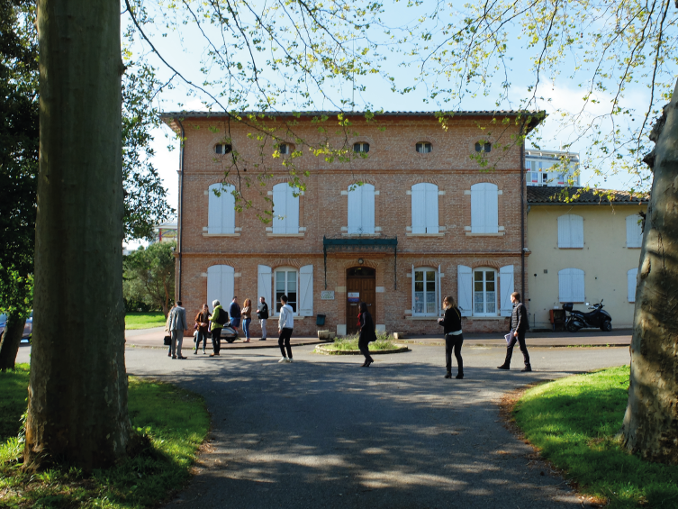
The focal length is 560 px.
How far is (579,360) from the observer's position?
13407mm

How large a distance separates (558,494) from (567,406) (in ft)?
9.00

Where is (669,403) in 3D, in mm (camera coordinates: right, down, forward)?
(2847, 1281, 4906)

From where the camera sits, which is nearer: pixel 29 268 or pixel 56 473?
pixel 56 473

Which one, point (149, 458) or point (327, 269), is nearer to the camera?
point (149, 458)

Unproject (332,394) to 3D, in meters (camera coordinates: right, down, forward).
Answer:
(-0.10, 2.25, 9.05)

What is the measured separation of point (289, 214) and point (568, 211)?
38.4ft

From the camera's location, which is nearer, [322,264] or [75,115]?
[75,115]

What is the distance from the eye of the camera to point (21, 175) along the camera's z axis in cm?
877

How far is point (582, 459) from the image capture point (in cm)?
514

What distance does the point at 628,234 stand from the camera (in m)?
24.0

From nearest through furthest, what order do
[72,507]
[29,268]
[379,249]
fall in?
[72,507] < [29,268] < [379,249]

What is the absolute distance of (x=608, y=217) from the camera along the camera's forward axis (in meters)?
24.1

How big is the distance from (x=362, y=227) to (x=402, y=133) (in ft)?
13.6

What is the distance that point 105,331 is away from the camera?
15.5 ft

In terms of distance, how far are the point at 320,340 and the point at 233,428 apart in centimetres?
1355

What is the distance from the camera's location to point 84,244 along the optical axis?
464cm

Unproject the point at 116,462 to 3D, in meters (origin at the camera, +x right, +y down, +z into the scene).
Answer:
(-1.90, 1.78, 4.77)

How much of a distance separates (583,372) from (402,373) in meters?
3.55

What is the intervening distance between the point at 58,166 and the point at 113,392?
1967 mm

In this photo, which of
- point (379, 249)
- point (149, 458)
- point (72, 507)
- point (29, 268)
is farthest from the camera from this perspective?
point (379, 249)

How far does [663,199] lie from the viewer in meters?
5.17

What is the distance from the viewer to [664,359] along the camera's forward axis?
4969 mm
